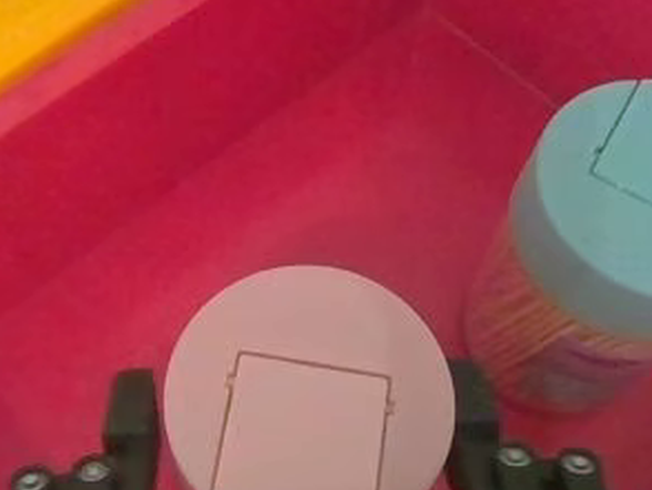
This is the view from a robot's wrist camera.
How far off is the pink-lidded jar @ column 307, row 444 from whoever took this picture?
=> 14.3cm.
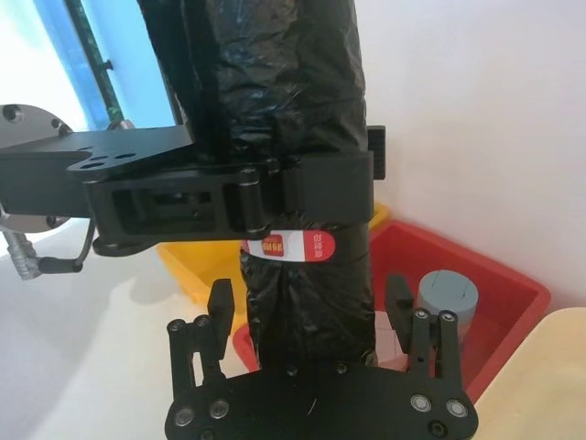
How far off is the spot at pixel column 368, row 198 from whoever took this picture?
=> 11.3cm.
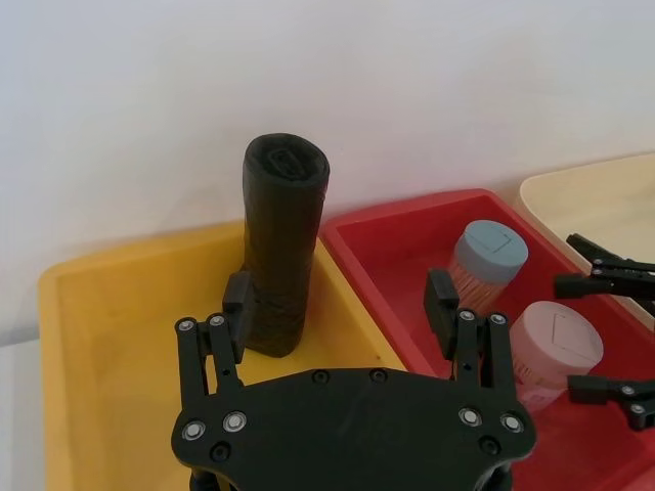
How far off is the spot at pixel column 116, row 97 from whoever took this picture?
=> 21.4cm.
